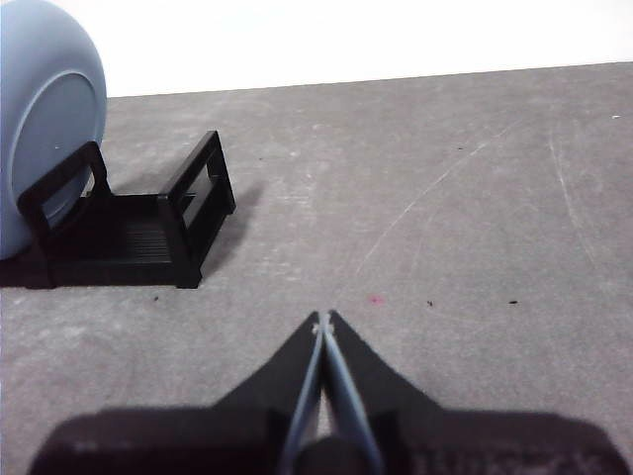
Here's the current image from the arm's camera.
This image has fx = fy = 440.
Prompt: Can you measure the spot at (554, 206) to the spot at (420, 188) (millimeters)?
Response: 115

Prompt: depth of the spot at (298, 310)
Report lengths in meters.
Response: 0.306

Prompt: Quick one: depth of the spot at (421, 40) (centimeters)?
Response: 70.6

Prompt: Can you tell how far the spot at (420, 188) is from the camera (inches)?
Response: 16.8

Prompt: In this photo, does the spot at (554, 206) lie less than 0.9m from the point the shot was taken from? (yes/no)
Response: yes

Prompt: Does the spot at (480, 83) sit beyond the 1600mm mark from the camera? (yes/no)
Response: no

